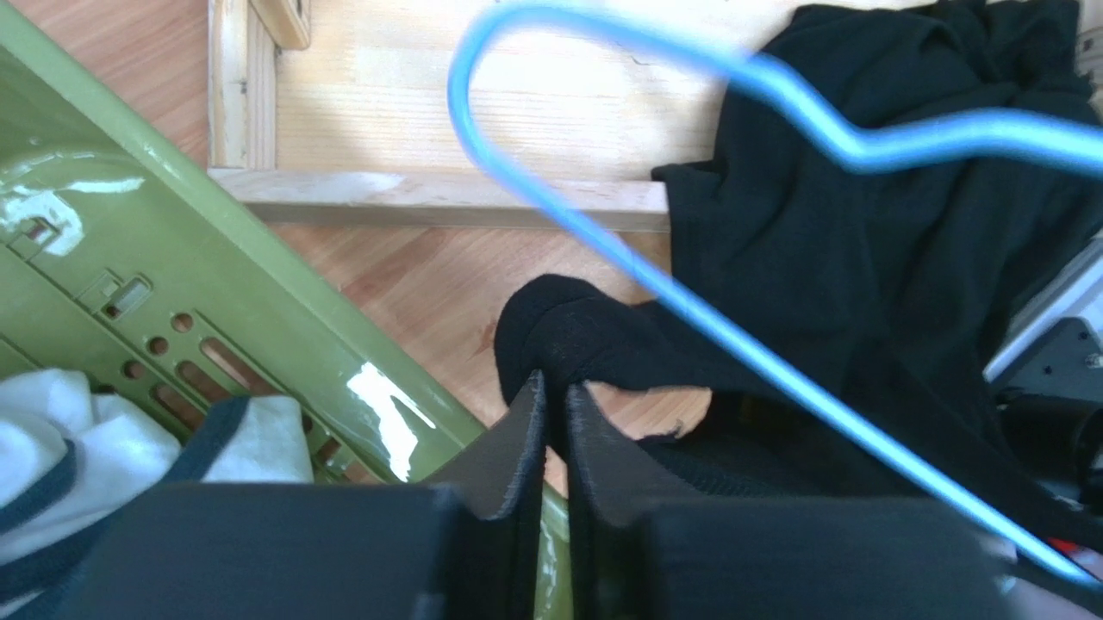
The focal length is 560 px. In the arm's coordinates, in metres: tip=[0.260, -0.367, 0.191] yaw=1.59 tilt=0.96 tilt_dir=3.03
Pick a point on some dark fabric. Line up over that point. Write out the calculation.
Dark fabric: pixel (875, 269)
Where the gripper would land: (556, 386)
Error right in the picture ≈ 0.209 m
Error up in the picture ≈ 0.060 m
Picture right, in the arm's axes = (cos(yaw), sin(yaw)) = (cos(1.59), sin(1.59)) = (-0.019, 1.000)
Picture up, in the arm's axes = (-sin(yaw), cos(yaw)) = (-1.000, -0.019)
Move = error right × picture right + error up × picture up = 0.209 × (-0.019, 1.000) + 0.060 × (-1.000, -0.019) = (-0.064, 0.208) m
New position = tip + move = (0.260, -0.367) + (-0.064, 0.208) = (0.196, -0.159) m
Length of the move = √((-0.064)² + 0.208²) = 0.218 m
Lined up before the move (within 0.02 m)? 0.218 ≥ 0.02, so no
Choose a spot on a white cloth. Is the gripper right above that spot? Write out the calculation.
White cloth: pixel (52, 410)
Where the gripper would land: (556, 386)
Error right in the picture ≈ -0.191 m
Error up in the picture ≈ -0.016 m
Picture right, in the arm's axes = (cos(yaw), sin(yaw)) = (cos(1.59), sin(1.59)) = (-0.019, 1.000)
Picture up, in the arm's axes = (-sin(yaw), cos(yaw)) = (-1.000, -0.019)
Move = error right × picture right + error up × picture up = -0.191 × (-0.019, 1.000) + (-0.016) × (-1.000, -0.019) = (0.020, -0.191) m
New position = tip + move = (0.260, -0.367) + (0.020, -0.191) = (0.280, -0.558) m
Length of the move = √(0.020² + (-0.191)²) = 0.192 m
Lined up (within 0.02 m)? 0.192 ≥ 0.02, so no
